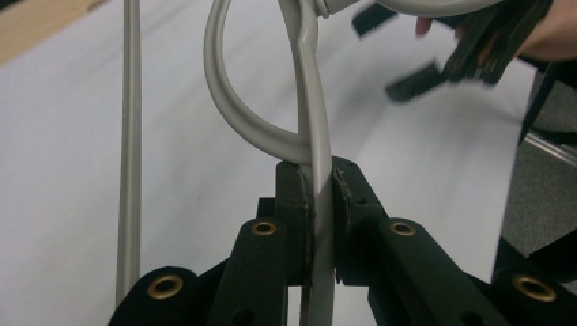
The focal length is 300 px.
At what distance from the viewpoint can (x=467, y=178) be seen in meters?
0.314

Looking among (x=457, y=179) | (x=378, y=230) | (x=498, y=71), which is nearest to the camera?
(x=378, y=230)

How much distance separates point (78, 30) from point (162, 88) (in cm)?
13.0

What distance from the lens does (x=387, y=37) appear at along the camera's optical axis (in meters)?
0.401

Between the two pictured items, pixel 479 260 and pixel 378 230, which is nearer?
pixel 378 230

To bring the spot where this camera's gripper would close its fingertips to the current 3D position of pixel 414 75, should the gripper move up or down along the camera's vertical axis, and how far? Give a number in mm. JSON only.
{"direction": "up", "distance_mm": 73}

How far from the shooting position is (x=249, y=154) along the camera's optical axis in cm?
29.1

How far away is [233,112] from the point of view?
0.371 feet

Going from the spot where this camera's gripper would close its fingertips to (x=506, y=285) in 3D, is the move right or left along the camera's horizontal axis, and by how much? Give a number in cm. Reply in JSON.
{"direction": "right", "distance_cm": 3.3}

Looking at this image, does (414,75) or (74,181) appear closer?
(414,75)

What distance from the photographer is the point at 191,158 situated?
28.0cm

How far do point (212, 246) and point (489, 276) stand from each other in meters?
0.249

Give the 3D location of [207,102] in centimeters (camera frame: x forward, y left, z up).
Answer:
(31.2, 8.6, 6.4)

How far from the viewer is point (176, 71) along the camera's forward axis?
1.070ft

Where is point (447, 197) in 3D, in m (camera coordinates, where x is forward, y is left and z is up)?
(0.299, -0.161, -0.035)

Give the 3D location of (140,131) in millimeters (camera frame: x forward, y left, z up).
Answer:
(286, 144, 31)

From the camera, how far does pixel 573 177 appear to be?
1219 mm

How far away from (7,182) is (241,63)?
246 mm

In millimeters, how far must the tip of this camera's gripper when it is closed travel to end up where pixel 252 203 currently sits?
162

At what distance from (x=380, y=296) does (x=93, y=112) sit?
31.7 cm

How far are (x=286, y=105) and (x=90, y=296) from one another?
0.244m

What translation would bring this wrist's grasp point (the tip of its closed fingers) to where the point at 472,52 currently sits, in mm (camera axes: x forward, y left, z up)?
(88, -117, 84)

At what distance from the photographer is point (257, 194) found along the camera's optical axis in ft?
0.893

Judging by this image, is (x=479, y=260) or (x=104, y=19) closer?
(x=479, y=260)

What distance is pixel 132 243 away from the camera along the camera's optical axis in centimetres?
23.8

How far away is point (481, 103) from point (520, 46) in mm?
190

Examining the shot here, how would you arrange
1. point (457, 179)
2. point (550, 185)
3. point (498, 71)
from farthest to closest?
point (550, 185)
point (457, 179)
point (498, 71)
